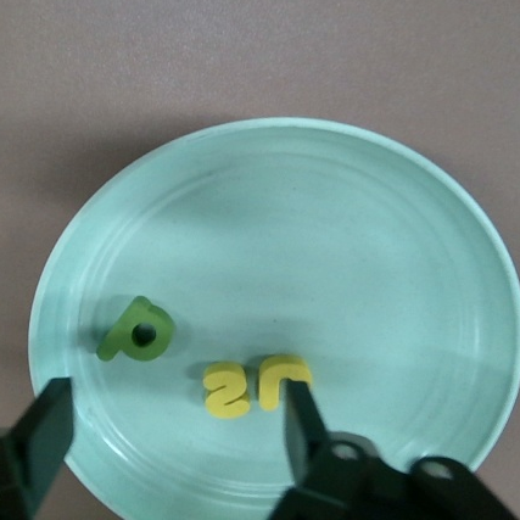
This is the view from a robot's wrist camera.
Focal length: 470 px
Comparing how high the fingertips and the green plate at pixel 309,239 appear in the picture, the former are lower.
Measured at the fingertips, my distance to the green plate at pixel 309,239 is 3.2 in.
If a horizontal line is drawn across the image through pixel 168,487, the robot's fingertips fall above it.
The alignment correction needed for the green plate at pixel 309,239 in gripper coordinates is 2.0 in to the right and 2.0 in up.
